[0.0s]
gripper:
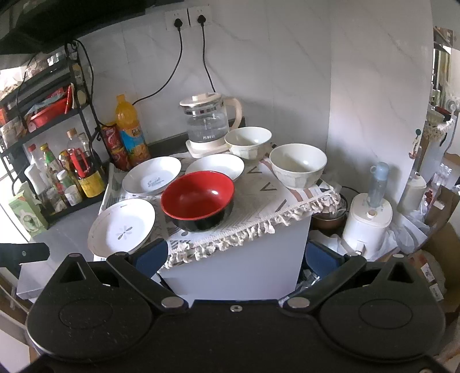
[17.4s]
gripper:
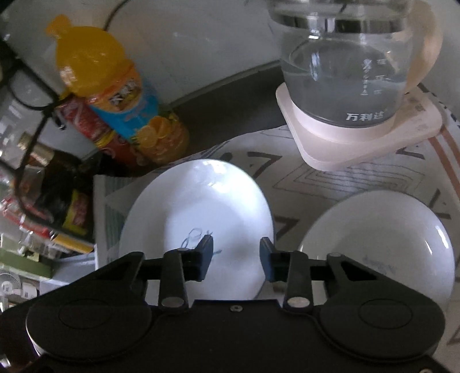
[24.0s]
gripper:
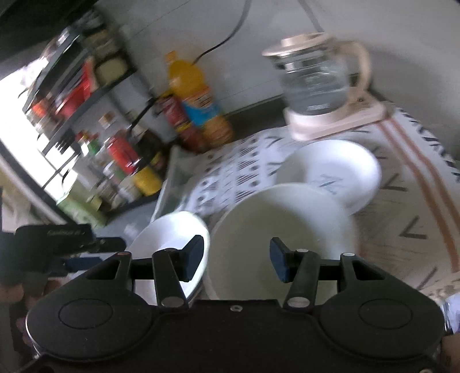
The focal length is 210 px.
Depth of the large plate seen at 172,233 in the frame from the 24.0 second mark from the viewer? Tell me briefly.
Close to 398 millimetres.
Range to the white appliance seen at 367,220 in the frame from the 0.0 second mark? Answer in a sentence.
The white appliance seen at 367,220 in the frame from the 0.0 second mark sits about 725 millimetres away.
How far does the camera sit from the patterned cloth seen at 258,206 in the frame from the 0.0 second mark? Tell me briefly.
It's 509 millimetres away.
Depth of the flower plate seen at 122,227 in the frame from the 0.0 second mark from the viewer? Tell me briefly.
It's about 489 millimetres away.
